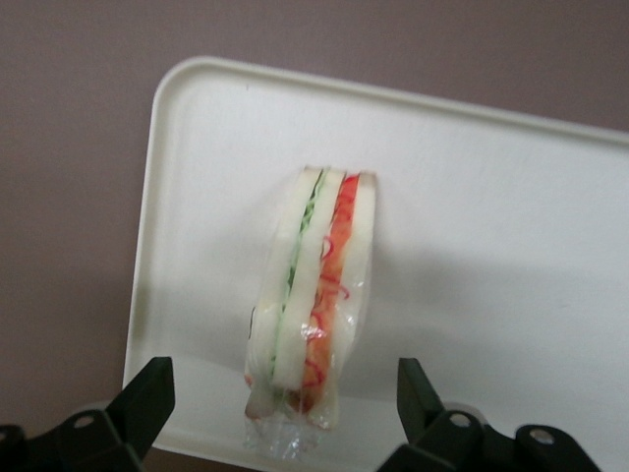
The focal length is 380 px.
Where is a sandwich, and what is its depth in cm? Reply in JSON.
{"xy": [314, 294], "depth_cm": 18.0}
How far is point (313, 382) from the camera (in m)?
0.177
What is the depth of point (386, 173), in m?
0.240
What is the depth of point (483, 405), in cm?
25.9
